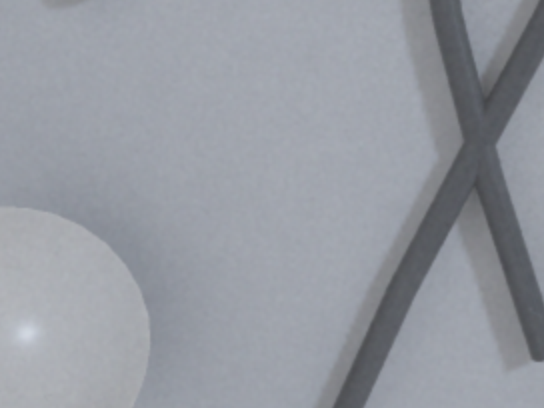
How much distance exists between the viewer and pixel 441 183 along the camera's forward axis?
7.44 inches

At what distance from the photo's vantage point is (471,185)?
0.597 ft

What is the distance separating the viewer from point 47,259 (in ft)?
0.561

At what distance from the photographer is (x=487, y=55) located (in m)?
0.181

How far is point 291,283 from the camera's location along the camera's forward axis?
0.202 m
